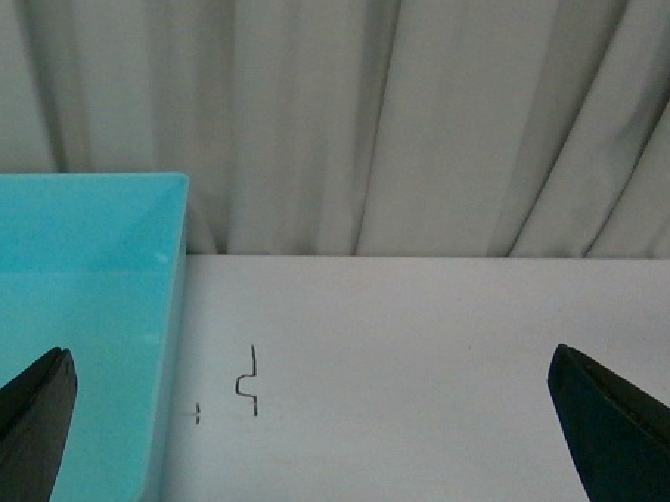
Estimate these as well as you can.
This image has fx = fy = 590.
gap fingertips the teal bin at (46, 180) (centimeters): 44.6
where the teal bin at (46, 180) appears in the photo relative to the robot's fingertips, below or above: above
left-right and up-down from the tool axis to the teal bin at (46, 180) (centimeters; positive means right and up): [-18.3, -14.7]
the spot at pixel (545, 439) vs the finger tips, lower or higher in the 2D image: lower
